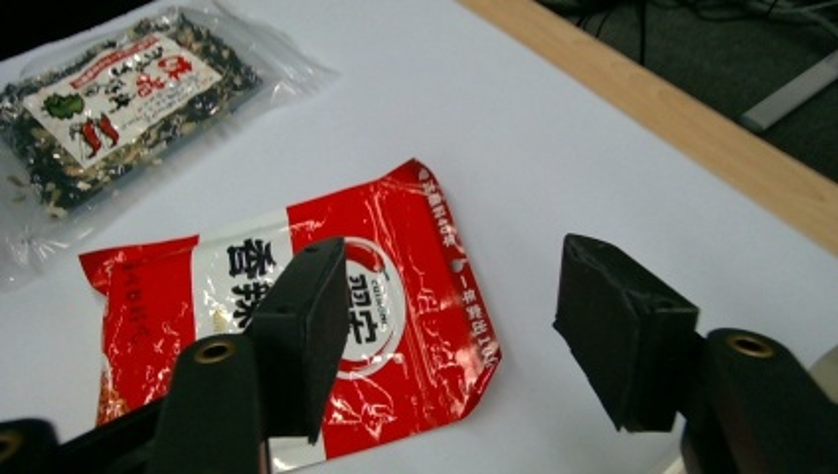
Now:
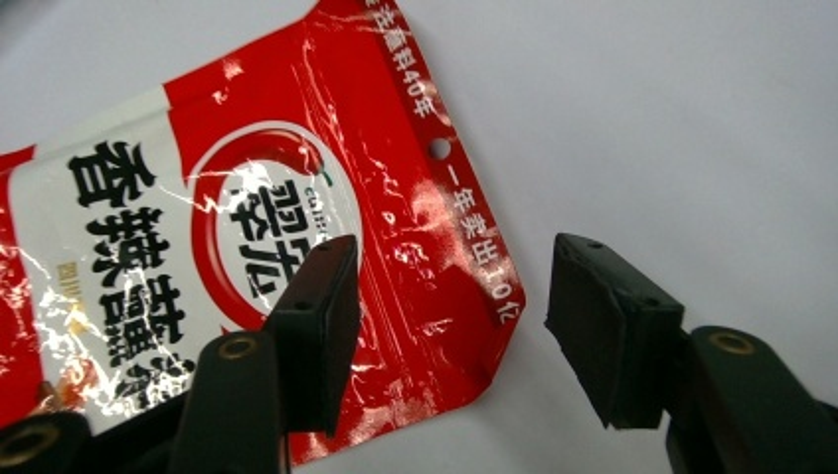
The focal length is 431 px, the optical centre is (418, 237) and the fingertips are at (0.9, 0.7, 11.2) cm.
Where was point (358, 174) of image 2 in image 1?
[405, 275]
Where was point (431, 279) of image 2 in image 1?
[445, 340]
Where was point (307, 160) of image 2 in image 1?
[374, 263]
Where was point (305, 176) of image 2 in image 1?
[372, 273]
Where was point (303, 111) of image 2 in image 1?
[374, 233]
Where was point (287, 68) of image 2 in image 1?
[366, 207]
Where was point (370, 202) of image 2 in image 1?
[412, 292]
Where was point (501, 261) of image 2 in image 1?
[488, 333]
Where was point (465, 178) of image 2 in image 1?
[470, 284]
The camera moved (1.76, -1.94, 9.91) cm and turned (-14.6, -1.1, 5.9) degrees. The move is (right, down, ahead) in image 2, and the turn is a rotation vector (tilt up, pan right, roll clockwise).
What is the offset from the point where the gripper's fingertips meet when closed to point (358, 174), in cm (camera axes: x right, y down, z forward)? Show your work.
Same point in image 1: (405, 275)
Lens distortion: small
Without the rotation = (405, 275) rotated by (14.6, 1.1, -5.9) degrees = (412, 165)
Disparity in x = 412 - 358 = 54 px
Pixels from centre = 412 - 418 = -6 px
Depth = (focal length * move right - pixels from centre * move ahead) / disparity = (431 * 1.76 - (-6) * 9.91) / 54 = (758.56 - (-59.46)) / 54 = 818.02 / 54 = 15.1 cm
Right of the camera = (x - centre x) * depth / focal length = (358 - 418) * 15.1 / 431 = -2.1 cm
Down from the camera = (y - centre y) * depth / focal length = (174 - 237) * 15.1 / 431 = -2.2 cm
From the fingertips = (right, down, depth) - fingertips = (-2.1, -2.2, 15.1) - (0.9, 0.7, 11.2) = (-3.0, -2.9, 3.9) cm
Between the fingers? no
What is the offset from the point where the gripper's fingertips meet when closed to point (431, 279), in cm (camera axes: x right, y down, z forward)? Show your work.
Same point in image 1: (445, 340)
Lens distortion: small
Without the rotation = (445, 340) rotated by (14.6, 1.1, -5.9) degrees = (457, 225)
Disparity in y = 225 - 279 = -54 px
Pixels from centre = 225 - 237 = -12 px
Depth = (focal length * move down - pixels from centre * move ahead) / disparity = (431 * (-1.94) - (-12) * 9.91) / (-54) = (-836.14 - (-118.92)) / (-54) = -717.22 / (-54) = 13.3 cm
Right of the camera = (x - centre x) * depth / focal length = (431 - 418) * 13.3 / 431 = 0.4 cm
Down from the camera = (y - centre y) * depth / focal length = (279 - 237) * 13.3 / 431 = 1.3 cm
From the fingertips = (right, down, depth) - fingertips = (0.4, 1.3, 13.3) - (0.9, 0.7, 11.2) = (-0.5, 0.6, 2.1) cm
Between the fingers? no
